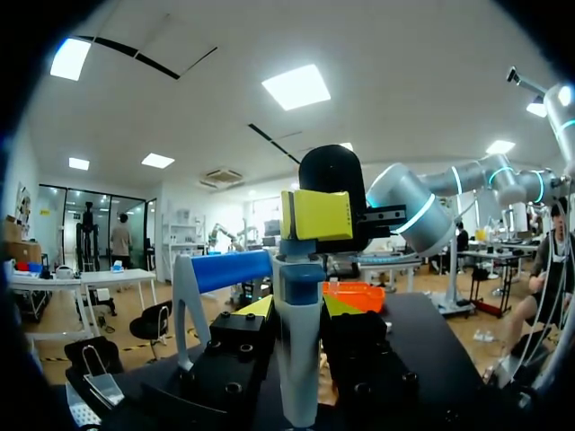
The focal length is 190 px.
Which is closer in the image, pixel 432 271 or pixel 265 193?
pixel 432 271

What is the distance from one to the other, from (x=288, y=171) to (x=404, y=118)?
9.671 feet

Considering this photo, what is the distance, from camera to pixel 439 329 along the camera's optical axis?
0.387 m

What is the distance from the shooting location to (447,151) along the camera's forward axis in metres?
2.829

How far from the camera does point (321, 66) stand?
1.396 m

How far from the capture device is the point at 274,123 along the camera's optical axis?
94.97 inches

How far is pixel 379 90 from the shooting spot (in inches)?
65.31

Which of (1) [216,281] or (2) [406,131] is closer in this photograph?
(1) [216,281]

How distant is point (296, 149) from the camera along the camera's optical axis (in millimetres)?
3260

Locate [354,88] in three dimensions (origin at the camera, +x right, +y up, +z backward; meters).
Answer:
(0.657, 1.557, -1.696)

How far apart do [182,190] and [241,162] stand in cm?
211.7

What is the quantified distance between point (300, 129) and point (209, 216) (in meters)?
3.817

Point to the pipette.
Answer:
(296,368)

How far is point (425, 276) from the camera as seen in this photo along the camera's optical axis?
379.7 cm

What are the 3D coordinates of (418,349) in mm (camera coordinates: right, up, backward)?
(308, -317, -332)

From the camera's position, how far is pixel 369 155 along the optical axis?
352.7 centimetres

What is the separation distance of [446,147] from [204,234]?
6.192m

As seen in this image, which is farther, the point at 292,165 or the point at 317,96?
the point at 292,165
